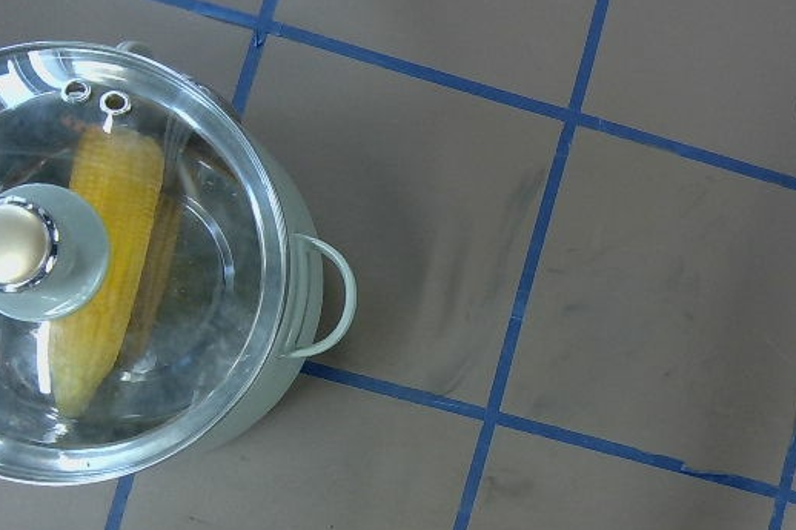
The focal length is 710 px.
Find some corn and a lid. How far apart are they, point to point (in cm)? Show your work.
Corn: at (119, 168), depth: about 42.6 cm
Lid: at (135, 240), depth: about 43.3 cm
Difference in the image plane: about 4.3 cm
Depth difference = 43.3 - 42.6 = 0.7 cm
Distance = sqrt(difference in the image plane^2 + depth difference^2) = sqrt(4.3^2 + 0.7^2) = 4.4 cm
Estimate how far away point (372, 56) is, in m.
0.533
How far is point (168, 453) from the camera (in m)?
0.383
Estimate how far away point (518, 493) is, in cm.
53.5
